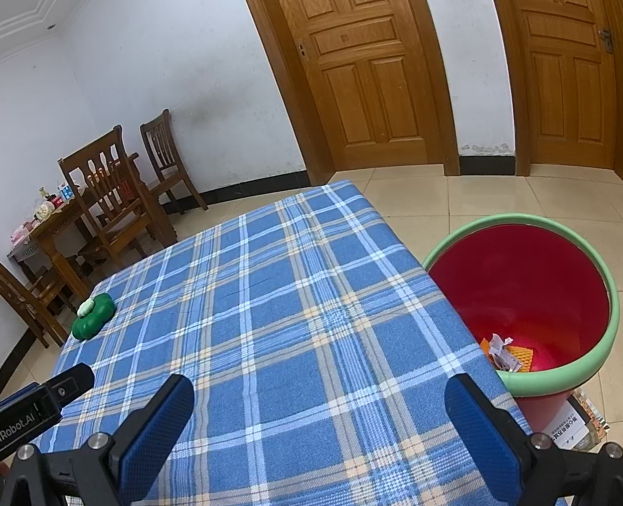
**Relative to the camera, is the surface at (473,184) nearer than the surface at (166,167)?**
yep

**Between the surface at (66,222) and the surface at (195,343), which is nearer the lens? Tell me briefly.**
Going with the surface at (195,343).

**In terms of depth, which comes first from the camera: the surface at (335,425) or the surface at (65,328)? Tell me briefly.**
The surface at (335,425), I think.

**Report the depth value at the surface at (257,168). Tell me briefly.**
About 2.19 m from the camera.

**How far is the surface at (195,343) to the surface at (166,167)? Tell me briefly.**
Straight line: 2.47 m.

**What's the straight distance from the surface at (335,425) over to the surface at (65,328)? Tell me briefly.**
Somewhere around 2.39 m.

